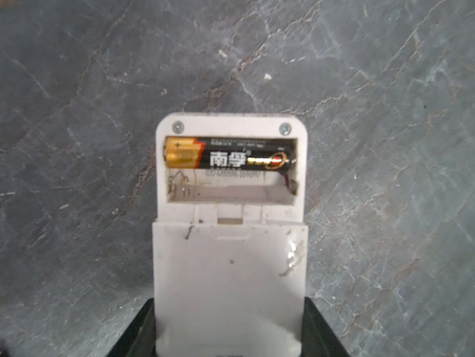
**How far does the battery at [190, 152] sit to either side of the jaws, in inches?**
left by 0.4

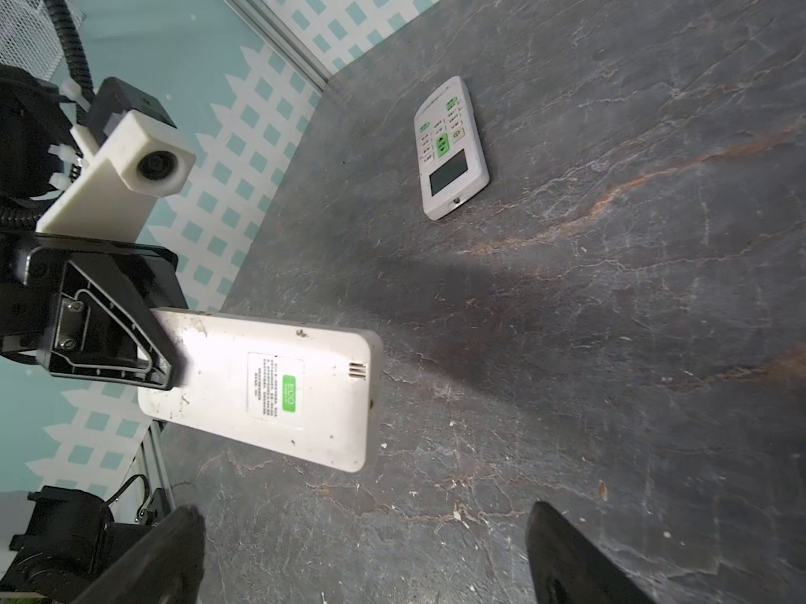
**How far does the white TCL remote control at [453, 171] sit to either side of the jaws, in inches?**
right by 3.0

